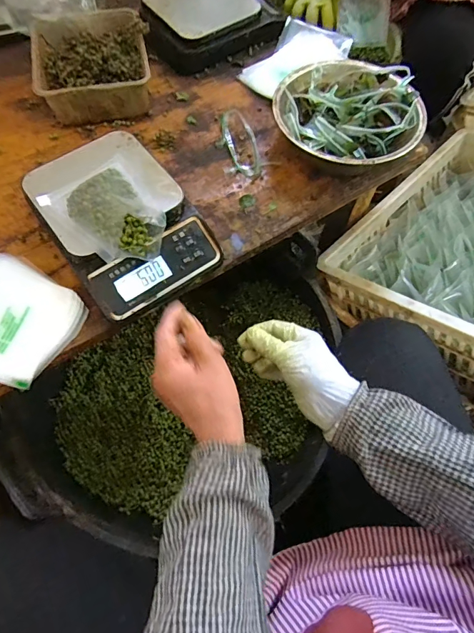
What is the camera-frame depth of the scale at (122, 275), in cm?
47.9
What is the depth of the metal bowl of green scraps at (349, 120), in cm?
54.2
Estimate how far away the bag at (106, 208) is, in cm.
42.5
